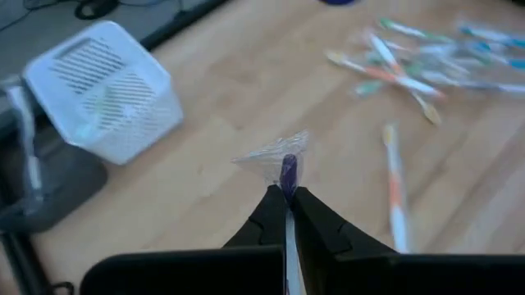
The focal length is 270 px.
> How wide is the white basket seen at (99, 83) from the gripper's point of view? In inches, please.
6.1
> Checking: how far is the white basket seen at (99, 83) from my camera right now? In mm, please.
461
